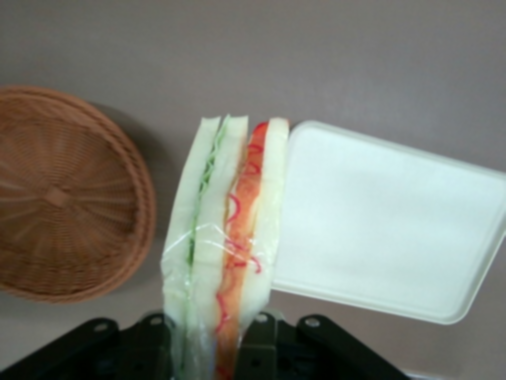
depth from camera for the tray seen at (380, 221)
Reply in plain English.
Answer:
18.8 inches or so.
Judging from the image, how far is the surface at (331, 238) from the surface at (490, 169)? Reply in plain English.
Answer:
Estimated: 10.3 inches.
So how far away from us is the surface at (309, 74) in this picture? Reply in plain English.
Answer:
16.8 inches, roughly.
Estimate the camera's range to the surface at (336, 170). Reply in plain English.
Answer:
18.0 inches, roughly.
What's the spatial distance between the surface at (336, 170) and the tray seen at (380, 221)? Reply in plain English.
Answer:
I get 4.3 inches.
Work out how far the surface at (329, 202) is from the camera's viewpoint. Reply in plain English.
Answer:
The depth is 18.4 inches.
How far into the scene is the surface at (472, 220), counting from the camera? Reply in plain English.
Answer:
I'd estimate 19.0 inches.
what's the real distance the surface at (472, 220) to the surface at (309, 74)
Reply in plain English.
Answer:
approx 13.6 inches
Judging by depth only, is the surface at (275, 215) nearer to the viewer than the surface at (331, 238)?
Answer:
yes
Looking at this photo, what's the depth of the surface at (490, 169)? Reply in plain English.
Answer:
It's about 18.3 inches away.
